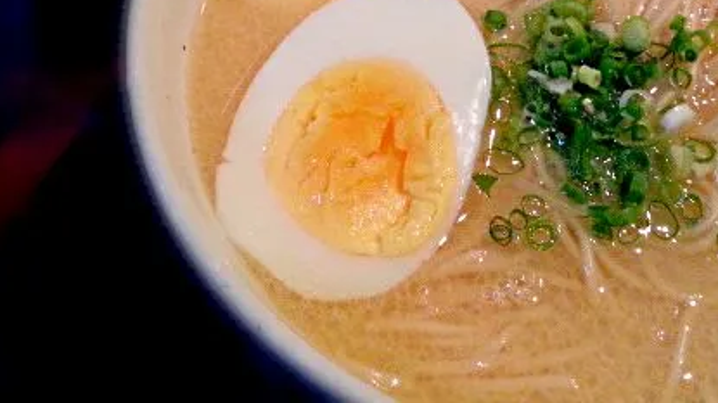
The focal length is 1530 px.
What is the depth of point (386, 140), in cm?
24.6
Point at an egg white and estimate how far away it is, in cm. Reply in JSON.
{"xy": [303, 59], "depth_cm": 25.7}
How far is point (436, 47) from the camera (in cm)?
25.9
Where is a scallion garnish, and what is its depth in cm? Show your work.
Position in the image: (599, 118)
Edges: (540, 6), (663, 237)
Span in the image = √((663 − 540)² + (237 − 6)²) = 262 px
Physical span ≈ 4.3 cm
Distance = focal length × physical span ÷ span in the image = 1530 × 4.3 ÷ 262 = 25.1 cm
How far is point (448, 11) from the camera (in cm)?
26.3
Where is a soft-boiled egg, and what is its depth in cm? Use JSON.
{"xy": [359, 142], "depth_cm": 24.5}
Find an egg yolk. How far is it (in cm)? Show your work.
Position in the image: (365, 158)
Edges: (339, 64), (391, 255)
Span in the image = √((391 − 339)² + (255 − 64)²) = 198 px
Physical span ≈ 3.1 cm
Distance = focal length × physical span ÷ span in the image = 1530 × 3.1 ÷ 198 = 24.0 cm
